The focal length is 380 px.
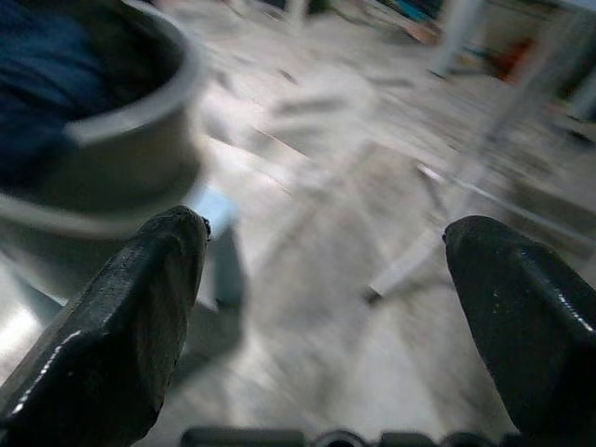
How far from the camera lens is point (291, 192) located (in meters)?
1.099

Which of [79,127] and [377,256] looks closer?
[79,127]

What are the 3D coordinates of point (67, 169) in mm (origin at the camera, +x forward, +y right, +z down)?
(299, -183, -40)

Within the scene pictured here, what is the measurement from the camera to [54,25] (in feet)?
1.125

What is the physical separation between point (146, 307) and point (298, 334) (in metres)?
0.797

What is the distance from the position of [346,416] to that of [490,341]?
743mm

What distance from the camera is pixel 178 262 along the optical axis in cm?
7.7

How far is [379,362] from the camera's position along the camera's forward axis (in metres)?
0.811

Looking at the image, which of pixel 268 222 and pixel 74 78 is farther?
pixel 268 222

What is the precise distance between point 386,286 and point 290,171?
468mm

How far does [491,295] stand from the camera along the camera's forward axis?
0.261ft

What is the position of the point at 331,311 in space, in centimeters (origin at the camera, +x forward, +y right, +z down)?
(87.1, 7.8, 20.9)

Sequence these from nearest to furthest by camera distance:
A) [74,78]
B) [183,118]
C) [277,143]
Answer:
[74,78] < [183,118] < [277,143]

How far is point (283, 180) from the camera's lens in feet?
3.695

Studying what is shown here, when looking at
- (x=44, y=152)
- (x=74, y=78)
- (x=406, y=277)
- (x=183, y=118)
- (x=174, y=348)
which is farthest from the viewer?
(x=406, y=277)

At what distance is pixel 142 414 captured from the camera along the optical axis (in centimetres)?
6.8

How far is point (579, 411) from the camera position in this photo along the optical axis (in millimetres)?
61

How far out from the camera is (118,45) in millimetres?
361

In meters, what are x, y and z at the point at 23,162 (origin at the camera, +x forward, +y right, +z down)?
(0.264, -0.191, -0.041)

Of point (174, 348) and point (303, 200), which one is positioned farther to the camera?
point (303, 200)

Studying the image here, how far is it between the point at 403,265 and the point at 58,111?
75.6 centimetres

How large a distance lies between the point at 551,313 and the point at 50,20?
43.6 cm

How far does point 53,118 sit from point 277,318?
25.42 inches
